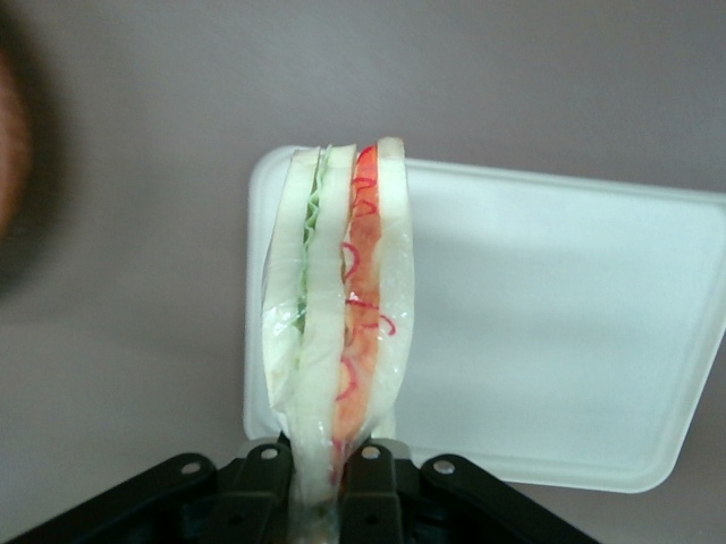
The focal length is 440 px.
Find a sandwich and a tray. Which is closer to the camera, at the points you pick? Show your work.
Sandwich: at (339, 294), depth: about 14.0 cm
Tray: at (543, 329), depth: about 35.7 cm
Compare the depths: 14.0 < 35.7
Closer: sandwich
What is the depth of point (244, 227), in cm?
34.1
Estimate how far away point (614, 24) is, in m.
0.295
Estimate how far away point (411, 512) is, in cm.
10.7
